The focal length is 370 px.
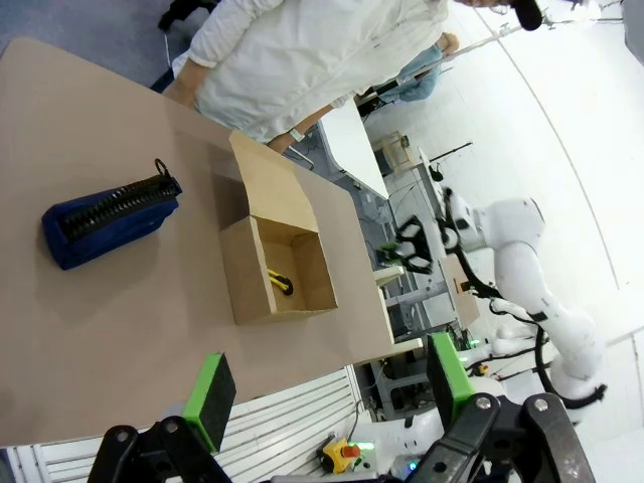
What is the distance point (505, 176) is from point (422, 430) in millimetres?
3831

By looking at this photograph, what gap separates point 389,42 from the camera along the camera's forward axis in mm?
734

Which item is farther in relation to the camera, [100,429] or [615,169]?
[615,169]

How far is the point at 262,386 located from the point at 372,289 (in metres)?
0.671

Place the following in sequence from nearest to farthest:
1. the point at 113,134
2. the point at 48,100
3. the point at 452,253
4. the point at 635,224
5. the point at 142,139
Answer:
1. the point at 48,100
2. the point at 113,134
3. the point at 142,139
4. the point at 452,253
5. the point at 635,224

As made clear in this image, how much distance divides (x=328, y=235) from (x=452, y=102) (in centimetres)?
411.2

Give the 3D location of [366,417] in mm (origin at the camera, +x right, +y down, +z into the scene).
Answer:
(145, 569, 1128)

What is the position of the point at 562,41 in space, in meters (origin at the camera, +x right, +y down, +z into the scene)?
(3.153, -2.704, 3.506)

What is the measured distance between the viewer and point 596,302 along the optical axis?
320.5cm

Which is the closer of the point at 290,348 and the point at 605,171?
the point at 290,348

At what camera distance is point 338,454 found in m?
0.862

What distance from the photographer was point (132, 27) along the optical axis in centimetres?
160.9

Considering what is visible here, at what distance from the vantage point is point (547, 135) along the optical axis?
3.665 metres

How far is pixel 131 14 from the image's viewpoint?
5.311ft

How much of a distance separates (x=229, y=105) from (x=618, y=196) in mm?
4307

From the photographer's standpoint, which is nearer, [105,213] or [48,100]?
[105,213]

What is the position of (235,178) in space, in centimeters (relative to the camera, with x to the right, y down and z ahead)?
(-19.3, -15.1, 78.0)

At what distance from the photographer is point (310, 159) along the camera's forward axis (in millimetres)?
2722

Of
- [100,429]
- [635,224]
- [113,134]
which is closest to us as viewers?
[100,429]

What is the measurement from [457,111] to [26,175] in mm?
4762

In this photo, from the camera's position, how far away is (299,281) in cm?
85.5

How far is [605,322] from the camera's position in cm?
309.8

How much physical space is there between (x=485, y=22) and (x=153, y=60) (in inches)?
164.86
